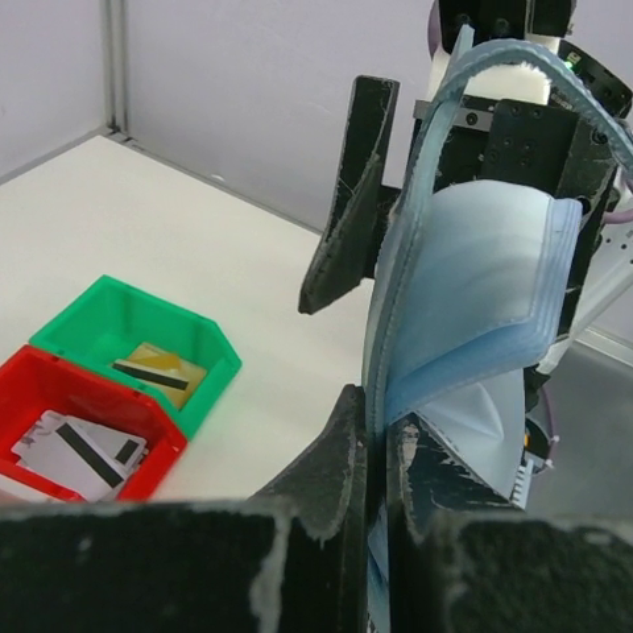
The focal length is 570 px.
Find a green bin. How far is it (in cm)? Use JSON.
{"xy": [115, 319], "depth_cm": 66.4}
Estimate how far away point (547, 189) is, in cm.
26.6
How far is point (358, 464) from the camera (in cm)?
9.2
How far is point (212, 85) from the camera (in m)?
0.93
